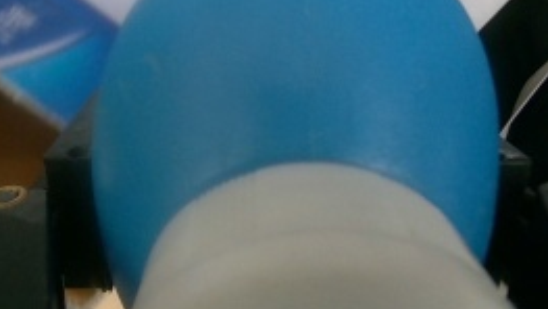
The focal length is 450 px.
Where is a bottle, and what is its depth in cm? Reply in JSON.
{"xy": [296, 138], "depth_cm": 7.2}
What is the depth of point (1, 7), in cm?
25.5
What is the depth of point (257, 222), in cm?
6.1
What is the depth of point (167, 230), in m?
0.071
